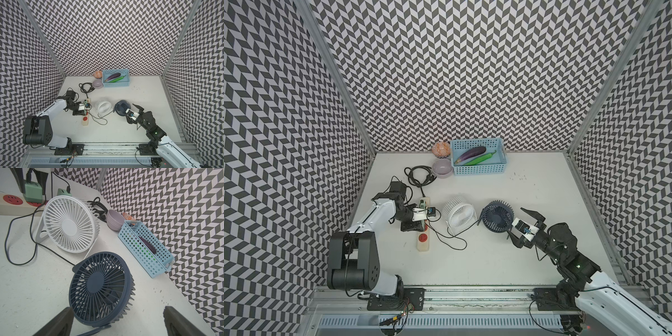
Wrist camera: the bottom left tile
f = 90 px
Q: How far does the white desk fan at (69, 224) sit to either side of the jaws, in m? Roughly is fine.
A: 0.11 m left.
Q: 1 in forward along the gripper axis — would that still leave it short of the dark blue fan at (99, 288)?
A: Yes.
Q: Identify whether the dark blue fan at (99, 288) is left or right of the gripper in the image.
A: Left.
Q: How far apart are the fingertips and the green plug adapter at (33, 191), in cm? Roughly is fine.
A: Around 37 cm.
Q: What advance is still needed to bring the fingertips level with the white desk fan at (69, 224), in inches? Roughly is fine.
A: Around 7 in.
